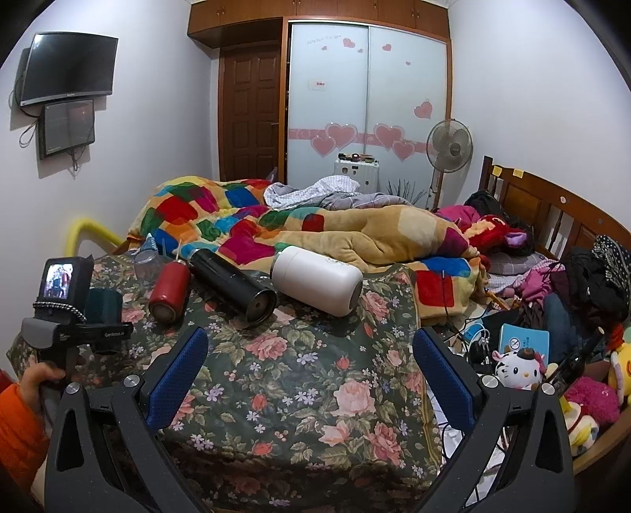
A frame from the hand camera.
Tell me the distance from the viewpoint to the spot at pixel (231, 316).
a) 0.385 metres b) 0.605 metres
a)
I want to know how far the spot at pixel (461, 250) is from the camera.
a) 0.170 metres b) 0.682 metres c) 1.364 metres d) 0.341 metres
b)
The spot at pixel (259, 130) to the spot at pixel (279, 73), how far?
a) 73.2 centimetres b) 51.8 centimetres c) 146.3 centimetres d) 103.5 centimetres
a)
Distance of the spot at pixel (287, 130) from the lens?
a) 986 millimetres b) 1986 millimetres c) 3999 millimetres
b)
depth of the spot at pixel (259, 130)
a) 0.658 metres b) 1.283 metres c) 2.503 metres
c)
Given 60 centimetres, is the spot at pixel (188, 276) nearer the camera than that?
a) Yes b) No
a)
